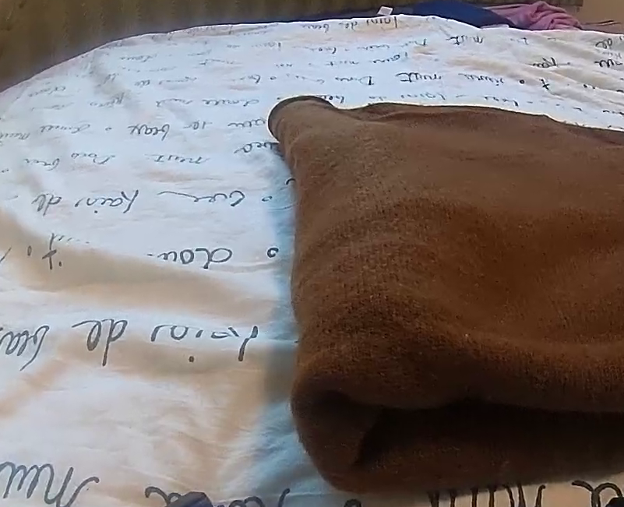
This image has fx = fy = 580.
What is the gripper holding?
The gripper isn't visibly holding anything.

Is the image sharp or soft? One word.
Soft

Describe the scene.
A folded brown knitted fabric item lies on a bed or similar surface covered with a white sheet. The sheet is printed with dark cursive writing that appears upside down. Some blue and pink fabric is visible at the far edge.

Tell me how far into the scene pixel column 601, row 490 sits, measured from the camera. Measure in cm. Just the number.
12.8

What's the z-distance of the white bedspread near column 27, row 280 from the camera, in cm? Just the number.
24.5

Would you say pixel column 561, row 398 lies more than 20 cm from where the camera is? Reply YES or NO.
NO

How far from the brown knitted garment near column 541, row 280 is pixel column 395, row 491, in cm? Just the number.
7.5

